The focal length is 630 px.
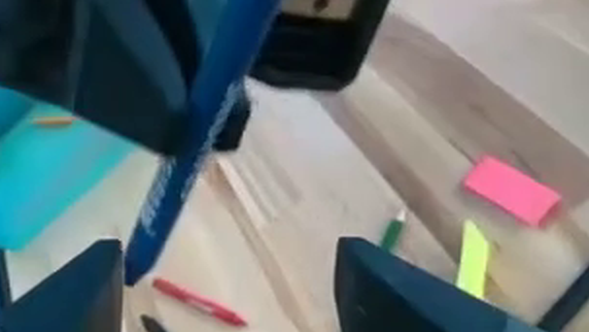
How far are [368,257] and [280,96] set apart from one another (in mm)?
397

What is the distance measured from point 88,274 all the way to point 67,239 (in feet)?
1.568

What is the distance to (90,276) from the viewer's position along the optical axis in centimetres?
8.3

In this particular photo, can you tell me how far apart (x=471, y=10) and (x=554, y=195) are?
0.149m

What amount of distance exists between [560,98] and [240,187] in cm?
21.0

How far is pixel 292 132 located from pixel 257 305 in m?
0.129

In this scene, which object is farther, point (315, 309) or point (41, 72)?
point (315, 309)

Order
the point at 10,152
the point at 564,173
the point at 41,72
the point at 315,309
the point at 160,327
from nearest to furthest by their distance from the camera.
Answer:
the point at 41,72, the point at 564,173, the point at 315,309, the point at 160,327, the point at 10,152

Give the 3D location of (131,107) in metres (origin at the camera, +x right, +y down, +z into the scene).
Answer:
(-0.032, -0.011, 0.119)

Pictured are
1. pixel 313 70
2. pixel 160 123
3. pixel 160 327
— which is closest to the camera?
pixel 160 123

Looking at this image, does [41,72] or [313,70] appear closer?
[41,72]

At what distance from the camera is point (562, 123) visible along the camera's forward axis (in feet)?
1.244

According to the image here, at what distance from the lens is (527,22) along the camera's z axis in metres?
0.421

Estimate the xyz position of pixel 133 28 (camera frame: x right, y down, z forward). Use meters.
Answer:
(-0.031, -0.027, 0.118)

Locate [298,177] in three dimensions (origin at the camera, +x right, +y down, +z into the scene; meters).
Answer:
(0.001, 0.008, 0.444)

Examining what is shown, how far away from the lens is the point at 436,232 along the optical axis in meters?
0.380

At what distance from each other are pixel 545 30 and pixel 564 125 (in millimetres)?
70

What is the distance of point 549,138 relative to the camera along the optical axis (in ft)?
1.240

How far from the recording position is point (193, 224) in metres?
0.468

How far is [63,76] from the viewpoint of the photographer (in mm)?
134

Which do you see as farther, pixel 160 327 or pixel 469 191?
pixel 160 327

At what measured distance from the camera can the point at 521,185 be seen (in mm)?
368

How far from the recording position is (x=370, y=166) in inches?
16.64
